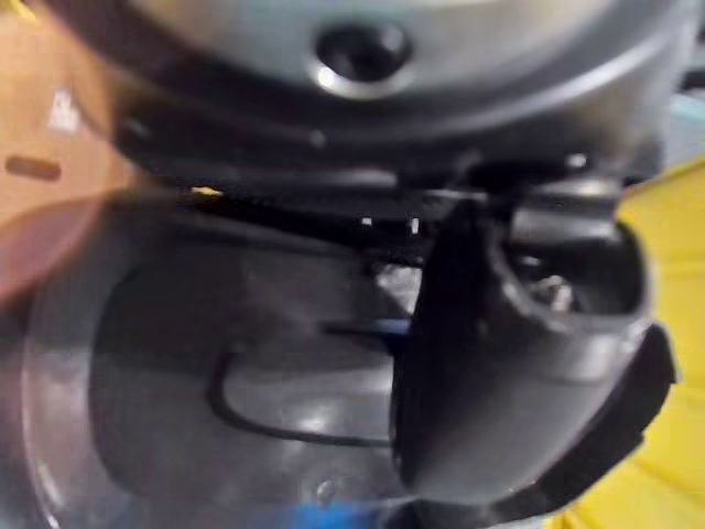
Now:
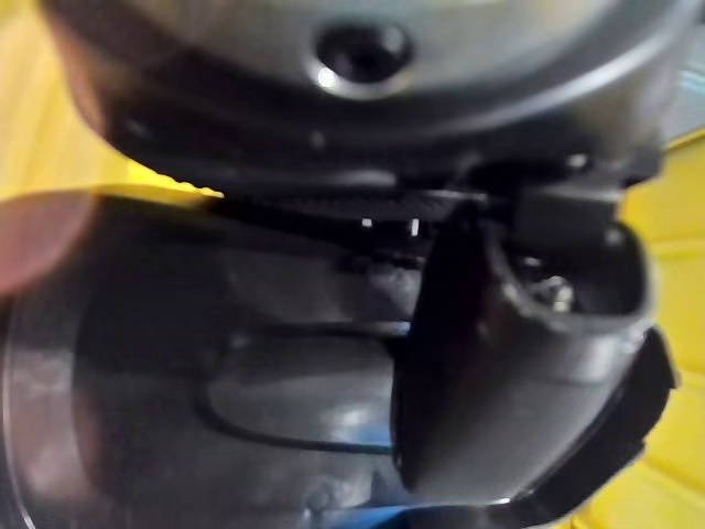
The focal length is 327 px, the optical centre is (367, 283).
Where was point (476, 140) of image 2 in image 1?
on the gripper
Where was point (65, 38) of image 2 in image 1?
on the gripper
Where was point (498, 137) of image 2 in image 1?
on the gripper
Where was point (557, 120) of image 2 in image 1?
on the gripper
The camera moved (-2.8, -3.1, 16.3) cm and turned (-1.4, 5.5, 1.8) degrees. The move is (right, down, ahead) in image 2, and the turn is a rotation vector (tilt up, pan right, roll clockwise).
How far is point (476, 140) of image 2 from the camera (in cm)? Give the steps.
Match in image 1: it moves with the camera, so can't triangulate
Depth ≈ 4.7 cm
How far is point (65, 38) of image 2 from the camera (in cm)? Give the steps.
Match in image 1: it moves with the camera, so can't triangulate
Depth ≈ 4.2 cm
